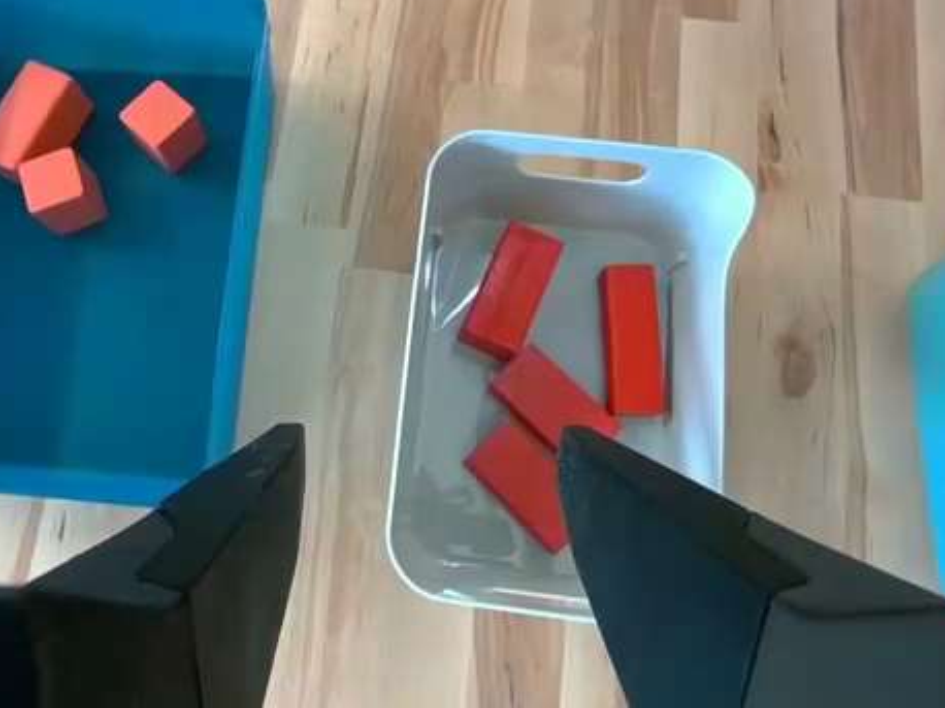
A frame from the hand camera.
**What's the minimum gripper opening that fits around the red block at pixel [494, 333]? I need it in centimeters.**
2.9 centimeters.

